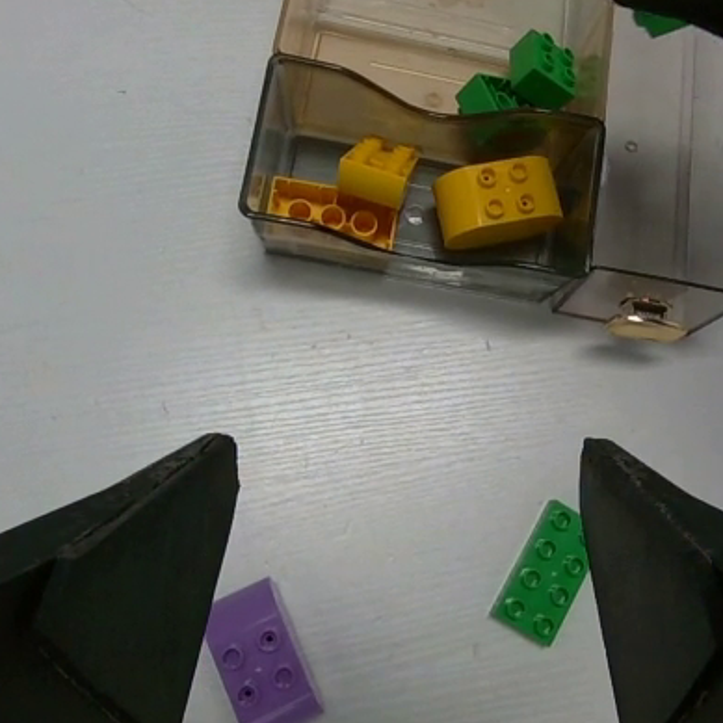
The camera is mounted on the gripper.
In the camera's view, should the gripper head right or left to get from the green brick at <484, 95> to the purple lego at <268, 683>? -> Left.
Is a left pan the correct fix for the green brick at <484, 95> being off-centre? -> No.
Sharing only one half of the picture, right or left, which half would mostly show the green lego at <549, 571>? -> Right.
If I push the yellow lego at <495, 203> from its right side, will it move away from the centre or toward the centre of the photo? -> Toward the centre.
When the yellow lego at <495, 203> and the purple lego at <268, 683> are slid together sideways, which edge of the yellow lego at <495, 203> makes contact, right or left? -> Left.
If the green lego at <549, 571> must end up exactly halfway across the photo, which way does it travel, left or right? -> Left.
